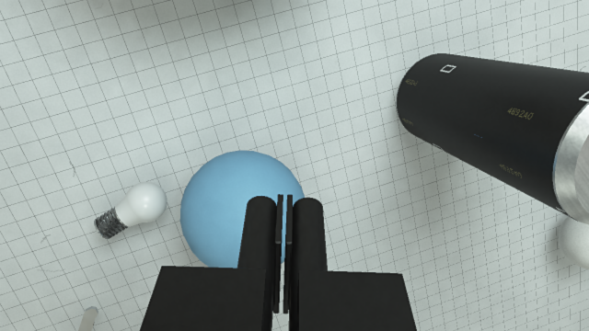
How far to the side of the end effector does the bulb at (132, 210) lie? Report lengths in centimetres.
Approximately 8 cm to the left.
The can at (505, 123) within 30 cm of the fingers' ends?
yes
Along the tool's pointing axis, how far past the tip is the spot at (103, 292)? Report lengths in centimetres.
10 cm forward.
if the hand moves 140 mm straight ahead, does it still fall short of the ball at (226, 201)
no
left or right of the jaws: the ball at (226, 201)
Easy: left.
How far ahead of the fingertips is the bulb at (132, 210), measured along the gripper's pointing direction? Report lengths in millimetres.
101 mm ahead.
